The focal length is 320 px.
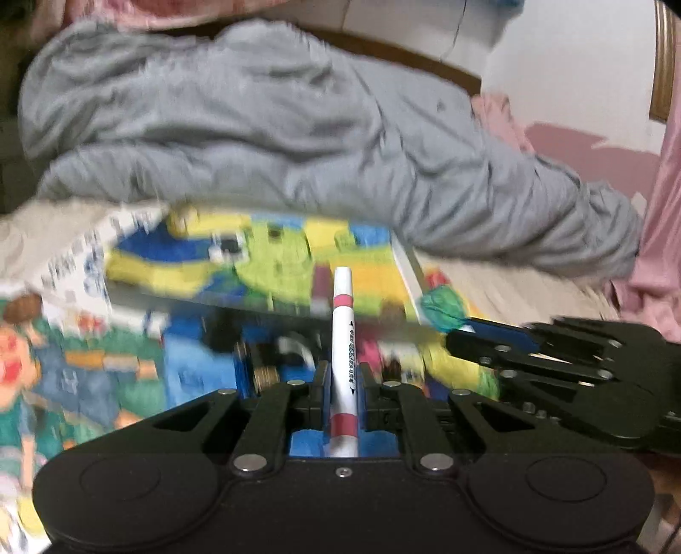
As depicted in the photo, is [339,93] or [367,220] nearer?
[367,220]

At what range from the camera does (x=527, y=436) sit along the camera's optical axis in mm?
61

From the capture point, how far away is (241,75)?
0.486 metres

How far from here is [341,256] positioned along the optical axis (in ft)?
1.478

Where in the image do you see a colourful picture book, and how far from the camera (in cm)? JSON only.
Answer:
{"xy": [264, 260], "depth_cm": 40.3}

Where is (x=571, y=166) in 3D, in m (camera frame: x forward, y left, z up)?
(0.824, -0.780, 0.430)

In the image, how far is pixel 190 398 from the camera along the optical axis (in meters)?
0.218

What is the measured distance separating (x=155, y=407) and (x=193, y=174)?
1.296 feet

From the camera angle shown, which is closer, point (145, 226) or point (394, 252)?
point (145, 226)

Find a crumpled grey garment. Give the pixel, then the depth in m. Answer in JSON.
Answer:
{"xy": [273, 137], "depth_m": 0.480}

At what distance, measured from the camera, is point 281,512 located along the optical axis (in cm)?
4.6

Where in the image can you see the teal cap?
(443, 305)

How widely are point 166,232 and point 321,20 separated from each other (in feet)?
3.922

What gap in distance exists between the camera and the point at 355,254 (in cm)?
46.3

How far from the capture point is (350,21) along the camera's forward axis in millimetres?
985

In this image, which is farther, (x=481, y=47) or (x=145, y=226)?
(x=481, y=47)

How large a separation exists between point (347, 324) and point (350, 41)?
1322 millimetres

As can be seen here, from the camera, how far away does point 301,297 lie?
35.4cm

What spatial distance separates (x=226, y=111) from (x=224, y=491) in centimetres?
56.7

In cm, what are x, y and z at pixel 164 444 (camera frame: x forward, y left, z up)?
(5.8, 4.1, -3.5)

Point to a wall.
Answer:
(575,64)
